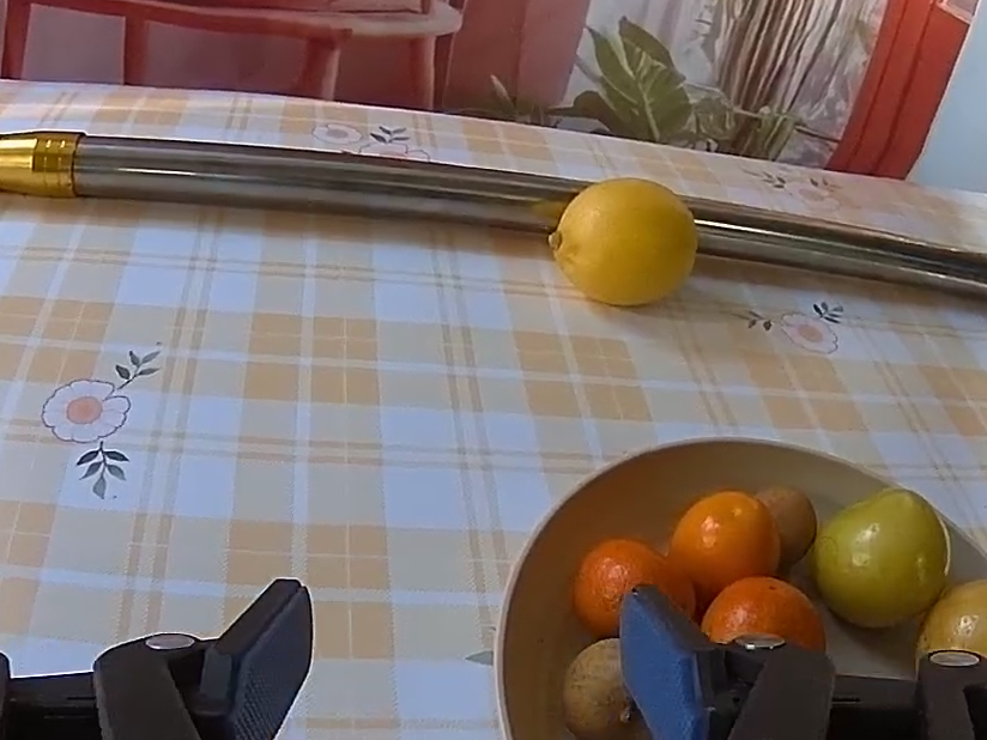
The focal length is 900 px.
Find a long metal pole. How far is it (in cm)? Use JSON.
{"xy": [298, 170], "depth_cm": 39.4}
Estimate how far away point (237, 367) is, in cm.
32.6
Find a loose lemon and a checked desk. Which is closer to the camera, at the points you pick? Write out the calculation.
Loose lemon: pixel (624, 240), depth ~ 36.6 cm
Checked desk: pixel (0, 346), depth ~ 30.8 cm
Compare the depths: 30.8 < 36.6
Answer: checked desk
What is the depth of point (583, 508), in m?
0.27
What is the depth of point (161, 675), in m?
0.09
